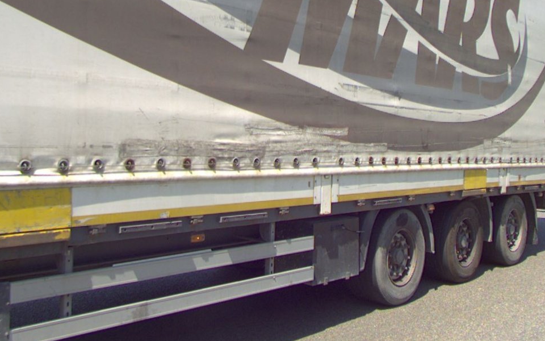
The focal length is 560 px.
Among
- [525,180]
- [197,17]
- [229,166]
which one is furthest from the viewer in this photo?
[525,180]

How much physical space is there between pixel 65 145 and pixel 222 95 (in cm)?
111

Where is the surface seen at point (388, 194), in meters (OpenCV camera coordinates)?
(1.00, 0.19, 5.02)

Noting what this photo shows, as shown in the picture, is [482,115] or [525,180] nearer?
[482,115]

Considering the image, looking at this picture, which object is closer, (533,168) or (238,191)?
(238,191)

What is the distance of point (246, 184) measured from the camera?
3.79 m

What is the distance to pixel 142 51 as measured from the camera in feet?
10.3

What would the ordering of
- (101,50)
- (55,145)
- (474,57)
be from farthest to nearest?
(474,57) → (101,50) → (55,145)

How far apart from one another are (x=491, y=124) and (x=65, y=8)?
508 cm

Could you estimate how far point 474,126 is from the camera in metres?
6.10

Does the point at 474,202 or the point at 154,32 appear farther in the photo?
the point at 474,202

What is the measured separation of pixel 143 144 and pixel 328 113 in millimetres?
1671

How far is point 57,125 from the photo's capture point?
111 inches

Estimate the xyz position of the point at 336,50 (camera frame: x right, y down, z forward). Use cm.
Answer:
(49, -90, 438)

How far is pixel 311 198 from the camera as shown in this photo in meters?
4.25

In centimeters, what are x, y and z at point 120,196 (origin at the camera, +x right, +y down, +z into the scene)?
(-85, 14, 308)

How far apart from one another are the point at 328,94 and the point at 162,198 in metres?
1.66

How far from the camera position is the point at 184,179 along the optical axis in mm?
3401

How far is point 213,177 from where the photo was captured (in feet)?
11.6

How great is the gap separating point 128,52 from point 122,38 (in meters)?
0.09

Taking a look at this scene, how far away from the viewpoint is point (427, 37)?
5.44 m

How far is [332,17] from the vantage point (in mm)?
4307

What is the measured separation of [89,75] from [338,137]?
2.13m
